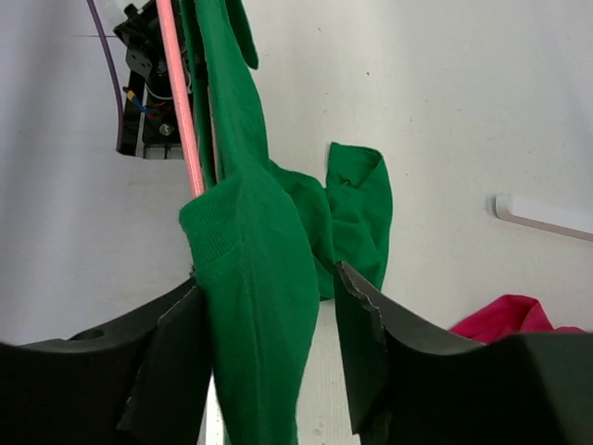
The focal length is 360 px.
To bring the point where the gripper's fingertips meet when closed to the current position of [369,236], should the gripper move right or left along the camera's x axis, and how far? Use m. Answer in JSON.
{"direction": "right", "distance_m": 0.095}

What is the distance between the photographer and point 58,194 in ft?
1.595

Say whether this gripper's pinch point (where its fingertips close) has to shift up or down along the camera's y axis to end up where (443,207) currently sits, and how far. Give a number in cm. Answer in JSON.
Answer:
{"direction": "up", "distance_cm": 4.5}

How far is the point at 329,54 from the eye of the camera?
0.590 m

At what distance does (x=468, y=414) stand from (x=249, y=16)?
0.695 m

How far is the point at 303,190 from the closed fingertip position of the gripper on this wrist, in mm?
309

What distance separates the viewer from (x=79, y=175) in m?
0.497

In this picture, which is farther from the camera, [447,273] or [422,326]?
[447,273]

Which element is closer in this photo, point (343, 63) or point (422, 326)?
point (422, 326)

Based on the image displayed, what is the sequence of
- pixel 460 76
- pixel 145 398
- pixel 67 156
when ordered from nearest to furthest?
pixel 145 398 → pixel 67 156 → pixel 460 76

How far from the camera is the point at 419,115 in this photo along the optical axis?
55.4 cm

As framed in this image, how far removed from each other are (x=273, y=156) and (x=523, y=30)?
0.504m

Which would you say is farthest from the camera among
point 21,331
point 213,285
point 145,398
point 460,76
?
point 460,76

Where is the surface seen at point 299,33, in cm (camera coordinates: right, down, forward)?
(0.5, -32.5, 60.4)

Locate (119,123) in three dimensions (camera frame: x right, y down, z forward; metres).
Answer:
(-0.254, -0.150, 0.518)

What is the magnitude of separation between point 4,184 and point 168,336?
22.04 inches

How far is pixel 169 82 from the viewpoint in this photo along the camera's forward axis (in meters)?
0.496

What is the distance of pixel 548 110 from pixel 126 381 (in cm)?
69.7

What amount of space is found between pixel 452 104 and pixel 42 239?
24.35 inches

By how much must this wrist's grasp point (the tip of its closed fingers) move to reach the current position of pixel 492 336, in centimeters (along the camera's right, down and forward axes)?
(23.7, 11.2, 27.4)

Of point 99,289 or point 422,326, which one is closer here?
point 422,326

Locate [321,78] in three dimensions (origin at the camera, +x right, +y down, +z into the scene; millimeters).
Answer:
(38, -237, 572)

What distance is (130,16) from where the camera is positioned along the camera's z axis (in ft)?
1.302

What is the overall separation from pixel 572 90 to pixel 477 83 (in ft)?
0.512

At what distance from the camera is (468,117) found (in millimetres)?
557

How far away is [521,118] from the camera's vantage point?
560mm

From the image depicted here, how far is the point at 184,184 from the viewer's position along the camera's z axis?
0.497 meters
